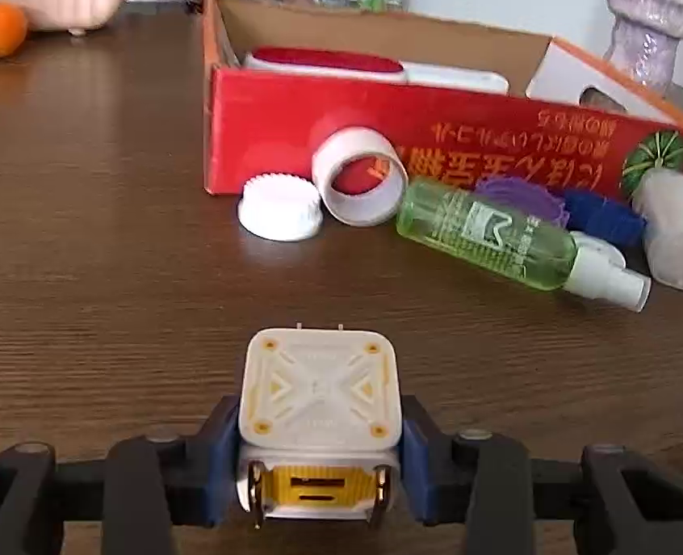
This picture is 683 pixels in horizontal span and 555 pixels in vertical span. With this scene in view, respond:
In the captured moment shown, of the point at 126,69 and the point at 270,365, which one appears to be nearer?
the point at 270,365

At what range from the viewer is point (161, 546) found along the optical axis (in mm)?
68

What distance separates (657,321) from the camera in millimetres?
281

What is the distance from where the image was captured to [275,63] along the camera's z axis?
1.467ft

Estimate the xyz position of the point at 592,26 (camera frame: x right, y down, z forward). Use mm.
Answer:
(554, -545, 1160)

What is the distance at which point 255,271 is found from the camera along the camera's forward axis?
0.266 meters

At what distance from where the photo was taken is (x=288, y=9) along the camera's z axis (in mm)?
471

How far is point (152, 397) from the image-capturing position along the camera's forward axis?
19.7 cm

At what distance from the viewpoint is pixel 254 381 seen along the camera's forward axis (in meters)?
0.136

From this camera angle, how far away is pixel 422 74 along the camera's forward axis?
1.641 feet

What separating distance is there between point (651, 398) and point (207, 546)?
189 millimetres

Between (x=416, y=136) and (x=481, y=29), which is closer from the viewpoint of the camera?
(x=416, y=136)

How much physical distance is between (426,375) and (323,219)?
11.7cm

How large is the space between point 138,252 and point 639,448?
0.230 metres

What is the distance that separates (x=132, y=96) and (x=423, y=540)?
380 mm

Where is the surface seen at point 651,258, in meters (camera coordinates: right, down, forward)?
(0.178, -0.010, 0.313)

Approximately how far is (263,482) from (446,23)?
48.2cm

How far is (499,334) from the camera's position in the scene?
25.5cm

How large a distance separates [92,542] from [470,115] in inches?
10.73

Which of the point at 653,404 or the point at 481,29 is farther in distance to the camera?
the point at 481,29

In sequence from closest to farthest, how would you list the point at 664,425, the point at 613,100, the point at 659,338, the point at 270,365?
the point at 270,365 → the point at 664,425 → the point at 659,338 → the point at 613,100

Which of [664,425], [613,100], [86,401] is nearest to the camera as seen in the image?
[86,401]

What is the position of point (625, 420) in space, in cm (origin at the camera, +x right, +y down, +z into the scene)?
(11.4, 5.8, 21.9)
